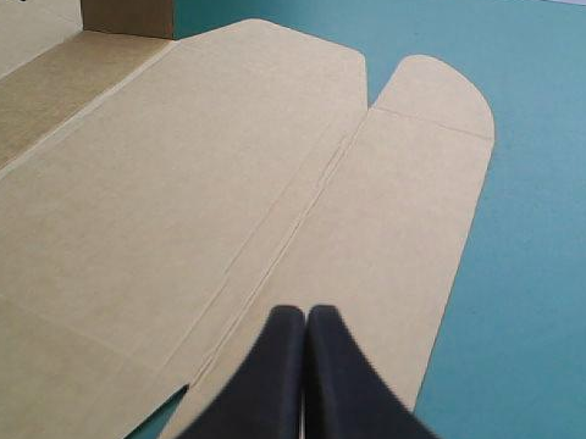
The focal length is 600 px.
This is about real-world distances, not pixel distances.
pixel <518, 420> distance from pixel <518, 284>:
90 millimeters
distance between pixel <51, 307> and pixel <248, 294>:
103 millimeters
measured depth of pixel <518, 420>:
294 millimeters
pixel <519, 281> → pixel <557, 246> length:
45 millimeters
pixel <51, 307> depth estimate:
321 millimeters
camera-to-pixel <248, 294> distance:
337 millimeters
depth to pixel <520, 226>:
397 millimeters
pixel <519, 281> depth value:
361 millimeters
